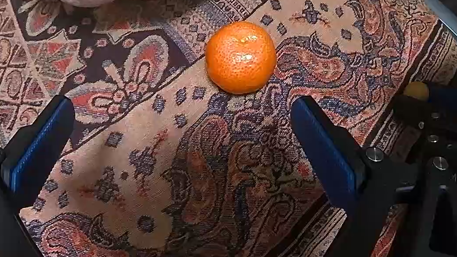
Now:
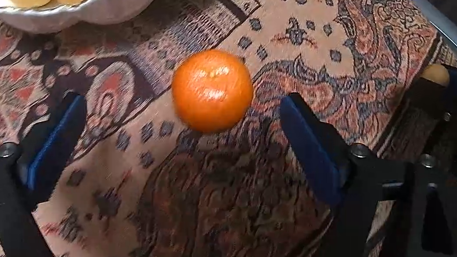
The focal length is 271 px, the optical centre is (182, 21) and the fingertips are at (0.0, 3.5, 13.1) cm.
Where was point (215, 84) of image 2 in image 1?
[245, 49]
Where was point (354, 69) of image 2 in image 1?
[363, 47]
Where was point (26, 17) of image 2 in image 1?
out of view
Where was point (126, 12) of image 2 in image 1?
out of view
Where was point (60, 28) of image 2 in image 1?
[103, 2]
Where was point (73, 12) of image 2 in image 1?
out of view
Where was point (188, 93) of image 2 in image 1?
[220, 57]
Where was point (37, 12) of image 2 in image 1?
out of view
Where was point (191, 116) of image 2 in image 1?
[223, 79]
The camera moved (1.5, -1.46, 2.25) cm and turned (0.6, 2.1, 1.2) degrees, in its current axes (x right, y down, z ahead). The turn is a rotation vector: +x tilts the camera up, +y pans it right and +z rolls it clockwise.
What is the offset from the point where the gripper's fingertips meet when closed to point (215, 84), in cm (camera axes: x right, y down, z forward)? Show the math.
Match in image 1: (245, 49)
Lens distortion: small
Corrected for the turn = (245, 49) rotated by (-0.6, -2.1, -1.2) degrees = (235, 50)
Parallax in y = 50 - 84 = -34 px
Pixels from centre = 50 - 21 = 29 px
Depth = (focal length * move down - pixels from centre * move ahead) / parallax = (271 * (-1.46) - 29 * 2.25) / (-34) = (-395.66 - 65.25) / (-34) = -460.91 / (-34) = 13.6 cm
Right of the camera = (x - centre x) * depth / focal length = (215 - 182) * 13.6 / 271 = 1.7 cm
Down from the camera = (y - centre y) * depth / focal length = (84 - 21) * 13.6 / 271 = 3.2 cm
From the fingertips = (right, down, depth) - fingertips = (1.7, 3.2, 13.6) - (0.0, 3.5, 13.1) = (1.7, -0.3, 0.5) cm
Is that point where the fingertips would close? maybe
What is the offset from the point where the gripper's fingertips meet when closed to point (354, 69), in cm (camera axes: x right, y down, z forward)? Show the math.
Match in image 1: (363, 47)
Lens distortion: too large to triangulate
Depth: about 16.3 cm
Right of the camera: about 12.3 cm
Down from the camera: about 3.5 cm
From the fingertips = (right, down, depth) - fingertips = (12.3, 3.5, 16.3) - (0.0, 3.5, 13.1) = (12.3, 0.0, 3.2) cm
Is that point where the fingertips would close? no
